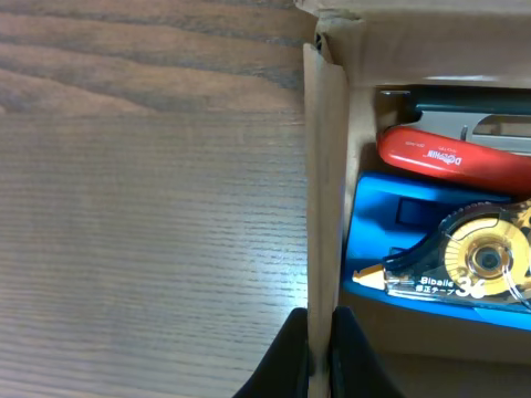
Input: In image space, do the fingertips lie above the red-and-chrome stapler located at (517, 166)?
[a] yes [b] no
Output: b
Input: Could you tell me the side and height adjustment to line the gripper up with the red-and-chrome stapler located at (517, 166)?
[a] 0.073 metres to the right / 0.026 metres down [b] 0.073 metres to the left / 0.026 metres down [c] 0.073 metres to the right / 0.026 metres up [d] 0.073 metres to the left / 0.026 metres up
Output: c
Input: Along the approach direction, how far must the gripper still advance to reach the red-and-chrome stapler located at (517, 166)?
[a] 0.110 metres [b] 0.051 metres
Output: b
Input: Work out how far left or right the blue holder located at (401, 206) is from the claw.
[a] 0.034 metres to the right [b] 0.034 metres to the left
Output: a
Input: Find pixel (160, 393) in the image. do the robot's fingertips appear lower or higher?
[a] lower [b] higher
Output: b
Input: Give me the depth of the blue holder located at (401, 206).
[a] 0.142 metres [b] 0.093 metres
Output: a
